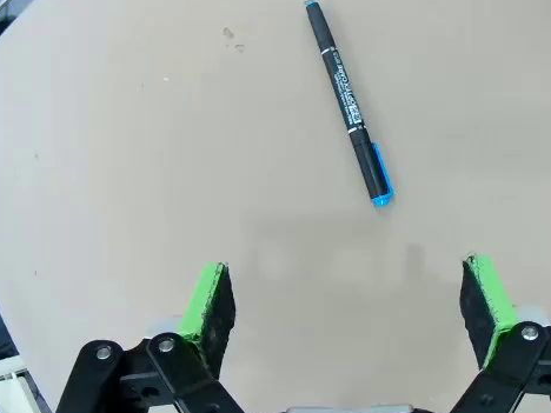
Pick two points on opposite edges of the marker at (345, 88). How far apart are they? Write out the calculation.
Physical span ≈ 13.1 cm
Endpoints: (315, 1), (385, 204)
Apparent span = √((385 - 315)² + (204 - 1)²) = 215 px
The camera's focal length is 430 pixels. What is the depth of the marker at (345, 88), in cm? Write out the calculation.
Depth = focal length · physical span / apparent span = 430 · 13.1 / 215 = 26.2 cm
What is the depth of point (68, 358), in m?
0.267
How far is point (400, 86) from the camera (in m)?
0.251
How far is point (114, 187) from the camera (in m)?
0.273
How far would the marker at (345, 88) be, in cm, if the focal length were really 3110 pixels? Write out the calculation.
Depth = focal length · physical span / apparent span = 3110 · 13.1 / 215 = 189.5 cm
